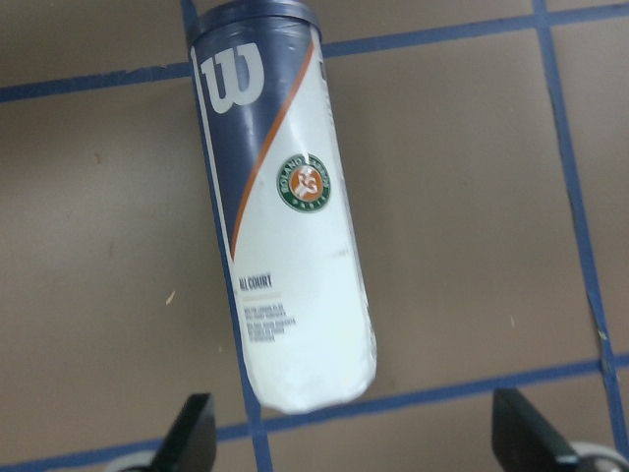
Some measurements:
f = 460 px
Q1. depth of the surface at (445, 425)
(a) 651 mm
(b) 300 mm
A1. (b) 300 mm

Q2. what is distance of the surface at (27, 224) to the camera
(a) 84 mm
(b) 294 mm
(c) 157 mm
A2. (b) 294 mm

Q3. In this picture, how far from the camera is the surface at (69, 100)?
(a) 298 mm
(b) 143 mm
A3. (a) 298 mm

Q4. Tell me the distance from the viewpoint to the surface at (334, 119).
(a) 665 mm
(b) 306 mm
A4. (b) 306 mm

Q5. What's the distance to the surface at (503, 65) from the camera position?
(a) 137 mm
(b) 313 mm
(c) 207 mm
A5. (b) 313 mm

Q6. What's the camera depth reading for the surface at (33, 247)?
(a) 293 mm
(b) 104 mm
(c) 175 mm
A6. (a) 293 mm

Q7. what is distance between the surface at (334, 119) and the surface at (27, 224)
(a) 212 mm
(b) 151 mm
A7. (a) 212 mm

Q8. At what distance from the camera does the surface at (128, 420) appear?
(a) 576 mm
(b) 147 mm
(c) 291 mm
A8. (c) 291 mm

